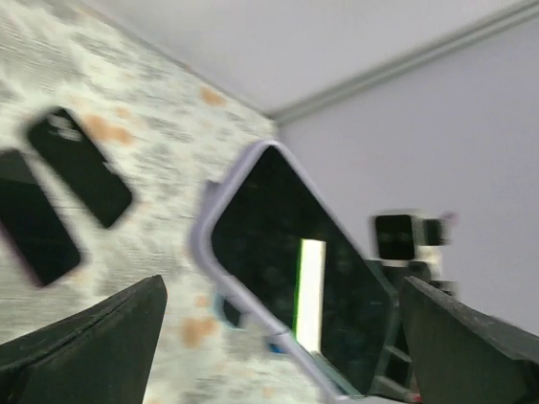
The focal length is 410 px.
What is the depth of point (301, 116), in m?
0.998
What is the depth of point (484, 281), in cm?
78.0
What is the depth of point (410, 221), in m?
0.346
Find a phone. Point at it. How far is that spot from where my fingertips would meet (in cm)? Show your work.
Where the fingertips would meet: at (280, 286), depth ~ 14.9 cm
Phone: at (62, 144), depth ~ 49.3 cm
Ahead = object depth - fingertip depth = 49.3 - 14.9 = 34.4 cm
Right of the fingertips ~ -26.8 cm
Down from the fingertips ~ -12.7 cm
Distance = sqrt(ahead**2 + right**2 + down**2) = sqrt(34.4**2 + (-26.8)**2 + (-12.7)**2) = 45.4 cm
